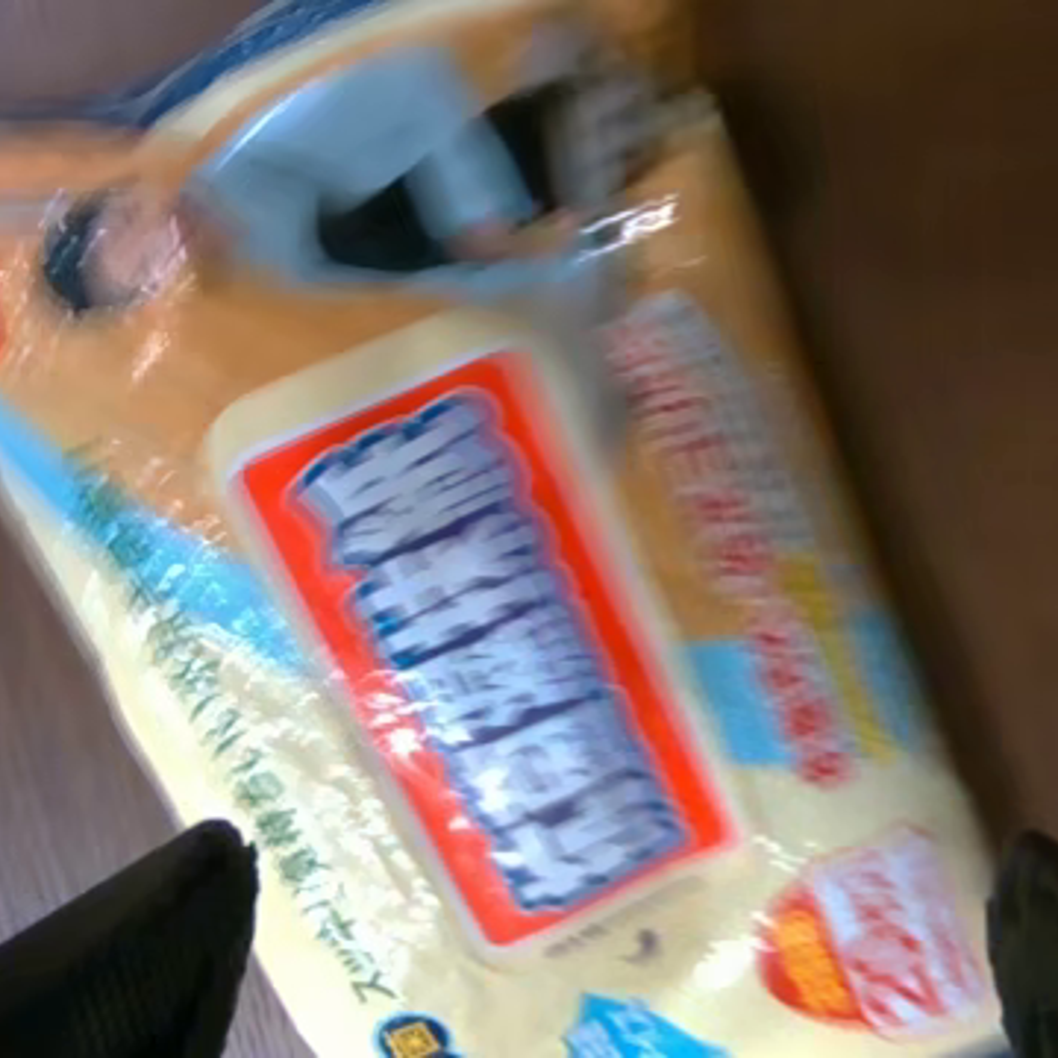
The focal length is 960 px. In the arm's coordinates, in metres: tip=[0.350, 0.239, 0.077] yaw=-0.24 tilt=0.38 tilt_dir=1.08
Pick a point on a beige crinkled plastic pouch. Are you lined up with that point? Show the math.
Beige crinkled plastic pouch: at (336, 310)
Where the gripper would land: (586, 745)
Gap right in the picture ≈ -0.036 m
Gap up in the picture ≈ 0.062 m
Picture right, in the arm's axes = (cos(yaw), sin(yaw)) = (cos(-0.24), sin(-0.24)) = (0.971, -0.238)
Picture up, in the arm's axes = (-sin(yaw), cos(yaw)) = (0.238, 0.971)
Move = gap right × picture right + gap up × picture up = -0.036 × (0.971, -0.238) + 0.062 × (0.238, 0.971) = (-0.020, 0.069) m
Goal = tip + move = (0.350, 0.239) + (-0.020, 0.069) = (0.330, 0.308) m
Length of the move = √((-0.020)² + 0.069²) = 0.072 m
Lined up (within 0.02 m)? 0.072 ≥ 0.02, so no
